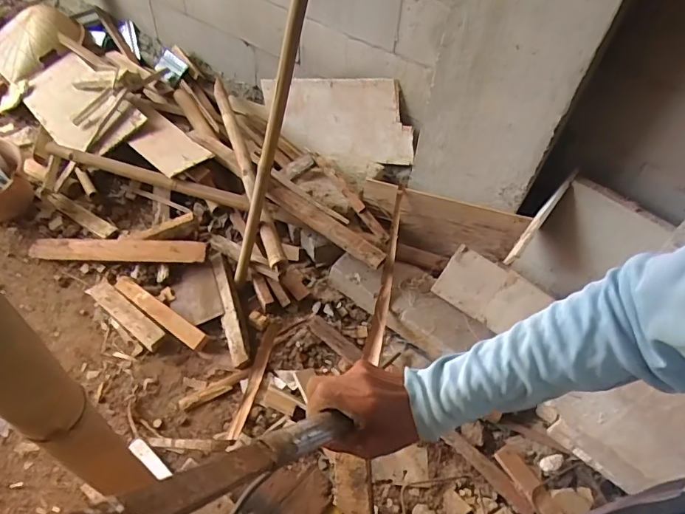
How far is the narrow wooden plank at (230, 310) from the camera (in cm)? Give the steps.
Edges: (215, 252), (243, 365)
Actual size ≈ 36.1 cm
Apparent size = √((243 - 215)² + (365 - 252)²) = 116 px
Focal length ≈ 480 px
Distance from the camera = focal length × actual size / apparent size = 480 × 36.1 / 116 = 149.4 cm
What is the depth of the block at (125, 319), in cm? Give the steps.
Edges: (93, 285), (158, 342)
Actual size ≈ 26.4 cm
Apparent size = √((158 - 93)² + (342 - 285)²) = 86 px
Distance from the camera = focal length × actual size / apparent size = 480 × 26.4 / 86 = 147.3 cm
